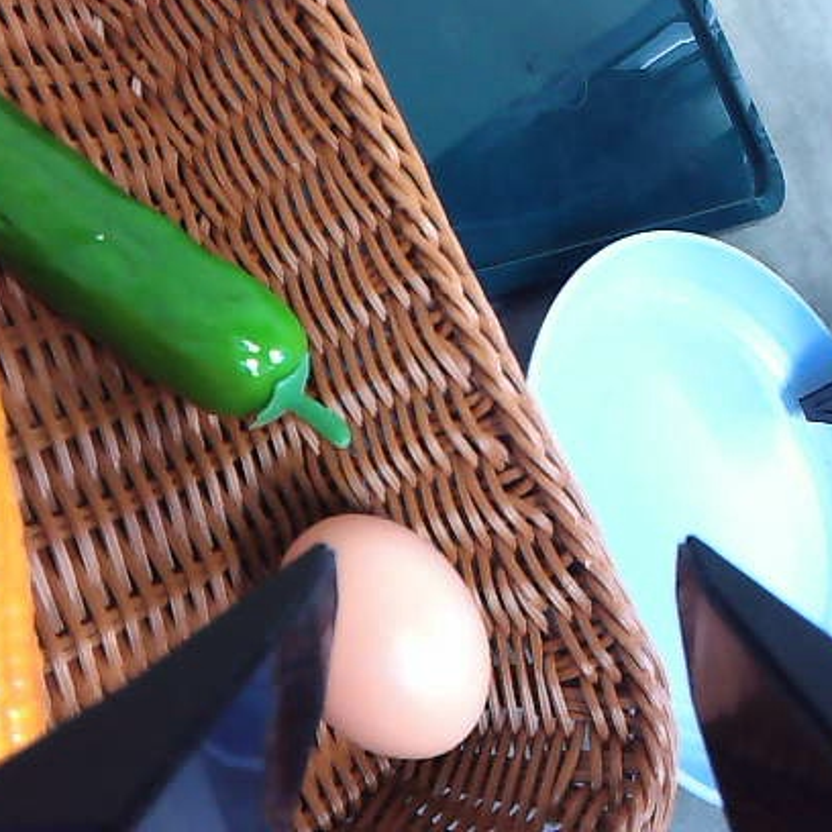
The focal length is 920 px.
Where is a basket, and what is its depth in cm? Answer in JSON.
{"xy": [147, 1], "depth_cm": 25.3}
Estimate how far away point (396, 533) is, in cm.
22.7
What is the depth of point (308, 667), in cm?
10.9
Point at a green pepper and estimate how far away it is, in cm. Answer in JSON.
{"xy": [192, 321], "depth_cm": 20.9}
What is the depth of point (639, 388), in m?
0.35
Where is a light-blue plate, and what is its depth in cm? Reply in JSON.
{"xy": [678, 357], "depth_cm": 36.9}
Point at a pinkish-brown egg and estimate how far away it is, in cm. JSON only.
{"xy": [408, 653], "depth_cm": 20.7}
